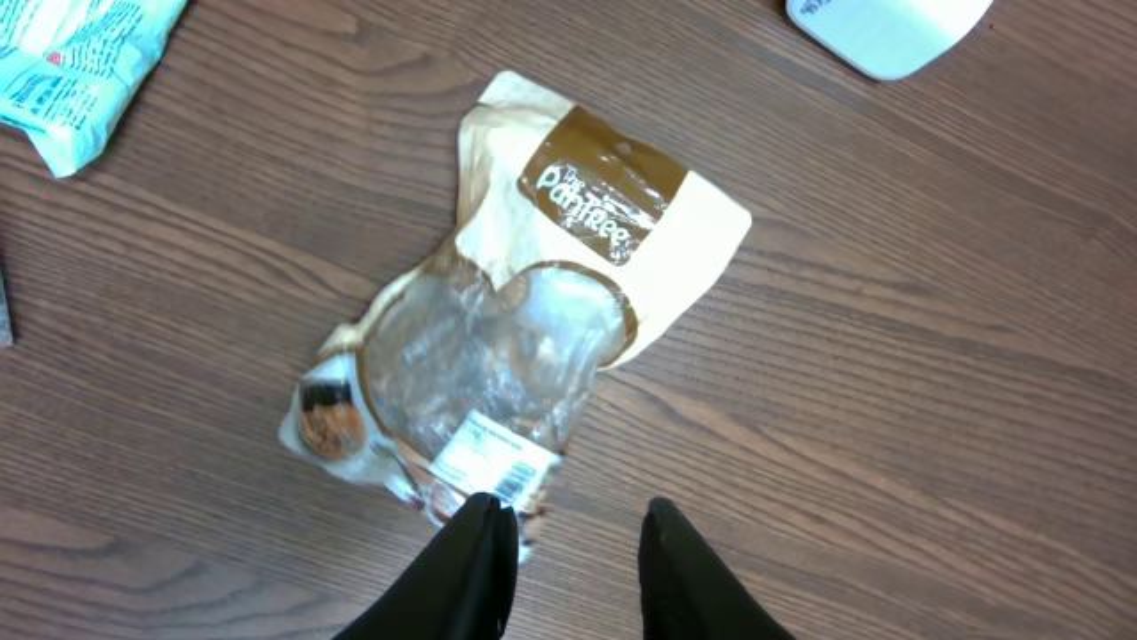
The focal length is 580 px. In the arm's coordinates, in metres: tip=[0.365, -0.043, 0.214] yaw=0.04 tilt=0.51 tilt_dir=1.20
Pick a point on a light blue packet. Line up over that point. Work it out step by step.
Light blue packet: at (80, 72)
Spot straight below the gripper: (481, 392)
Gap right in the picture: about -0.173 m
Gap up in the picture: about 0.142 m
Picture right, in the arm's axes = (cos(yaw), sin(yaw)) = (cos(0.04), sin(0.04)) = (0.999, 0.040)
Picture up, in the arm's axes = (-sin(yaw), cos(yaw)) = (-0.040, 0.999)
Move = gap right * picture right + gap up * picture up = -0.173 * (0.999, 0.040) + 0.142 * (-0.040, 0.999) = (-0.179, 0.135) m
New position = tip + move = (0.365, -0.043) + (-0.179, 0.135) = (0.186, 0.092) m
Length of the move = sqrt((-0.179)^2 + 0.135^2) = 0.224 m
Lined up before the move (within 0.02 m)? 0.224 >= 0.02, so no
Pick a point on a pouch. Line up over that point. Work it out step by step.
Pouch: at (532, 304)
Spot straight below the gripper: (481, 392)
Gap right in the picture: about 0.025 m
Gap up in the picture: about 0.044 m
Picture right, in the arm's axes = (cos(yaw), sin(yaw)) = (cos(0.04), sin(0.04)) = (0.999, 0.040)
Picture up, in the arm's axes = (-sin(yaw), cos(yaw)) = (-0.040, 0.999)
Move = gap right * picture right + gap up * picture up = 0.025 * (0.999, 0.040) + 0.044 * (-0.040, 0.999) = (0.023, 0.045) m
New position = tip + move = (0.365, -0.043) + (0.023, 0.045) = (0.388, 0.002) m
Length of the move = sqrt(0.023^2 + 0.045^2) = 0.051 m
Lined up before the move (within 0.02 m)? 0.051 >= 0.02, so no
